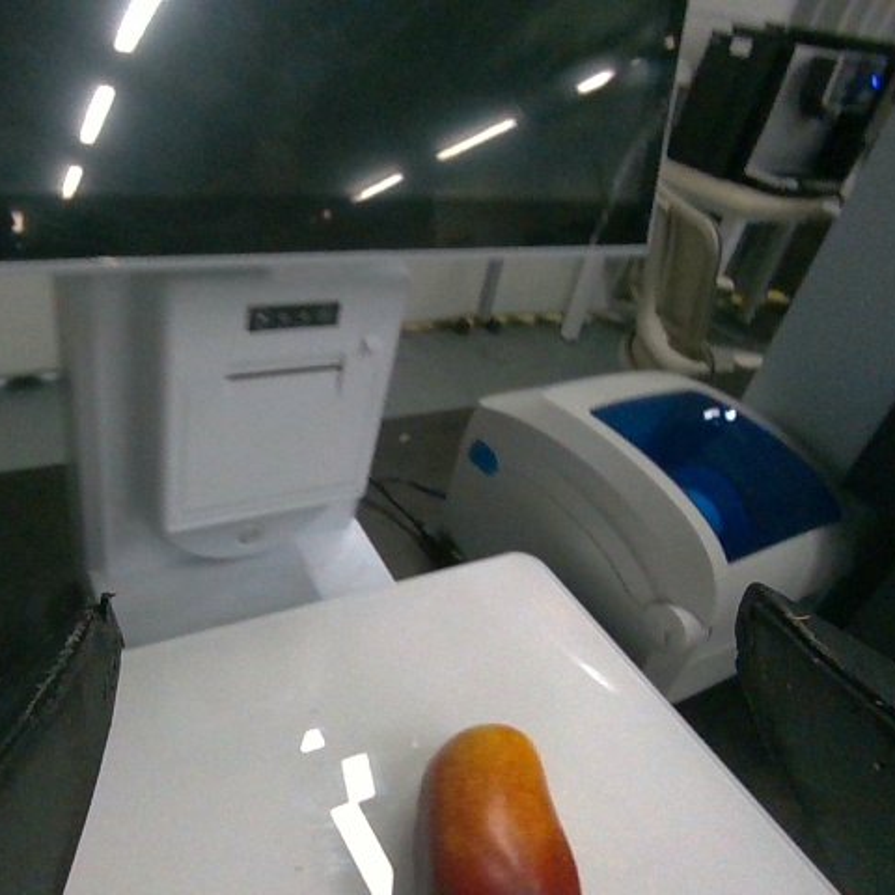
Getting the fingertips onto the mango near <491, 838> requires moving 4.2 cm to the right, 19.5 cm down and 9.6 cm forward.
